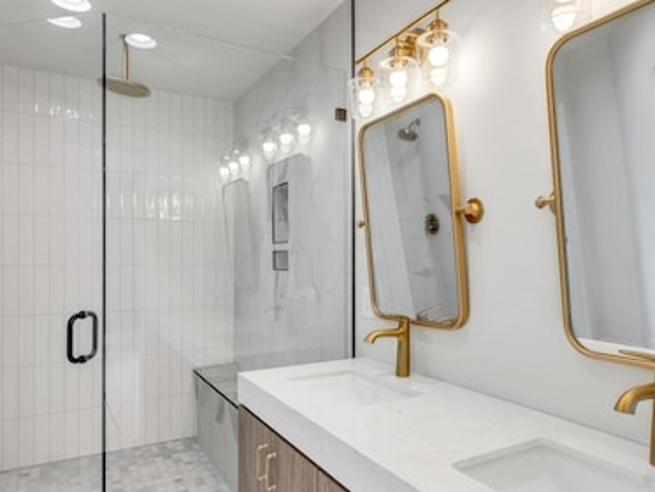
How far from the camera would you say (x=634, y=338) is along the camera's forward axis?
1.10 m

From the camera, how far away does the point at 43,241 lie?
9.19 ft

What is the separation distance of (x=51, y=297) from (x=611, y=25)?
117 inches

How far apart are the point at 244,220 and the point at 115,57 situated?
3.04ft

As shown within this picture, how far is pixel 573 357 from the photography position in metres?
1.23

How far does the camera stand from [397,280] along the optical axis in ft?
6.25

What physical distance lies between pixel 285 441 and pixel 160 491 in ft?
4.03

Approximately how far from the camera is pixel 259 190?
240 cm

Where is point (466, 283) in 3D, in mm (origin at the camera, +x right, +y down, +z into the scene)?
(459, 127, 1559)

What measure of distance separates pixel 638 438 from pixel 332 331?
1.38 metres

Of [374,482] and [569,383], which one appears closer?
[374,482]

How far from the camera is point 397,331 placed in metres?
1.74

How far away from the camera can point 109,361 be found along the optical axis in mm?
2234

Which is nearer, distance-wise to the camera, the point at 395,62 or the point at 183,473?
the point at 395,62

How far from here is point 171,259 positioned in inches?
92.7

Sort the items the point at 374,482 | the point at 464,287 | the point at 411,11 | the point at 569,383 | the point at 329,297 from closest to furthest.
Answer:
the point at 374,482
the point at 569,383
the point at 464,287
the point at 411,11
the point at 329,297

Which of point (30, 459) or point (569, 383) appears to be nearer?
point (569, 383)

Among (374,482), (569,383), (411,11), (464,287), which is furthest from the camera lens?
(411,11)

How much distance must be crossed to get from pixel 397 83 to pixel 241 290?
1.26 metres

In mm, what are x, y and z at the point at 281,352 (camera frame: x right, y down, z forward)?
(-219, 522, 2312)

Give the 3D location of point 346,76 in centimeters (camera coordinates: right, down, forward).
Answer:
(9, -79, 226)

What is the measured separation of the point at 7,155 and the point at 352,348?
2220 mm

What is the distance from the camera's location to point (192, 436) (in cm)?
258
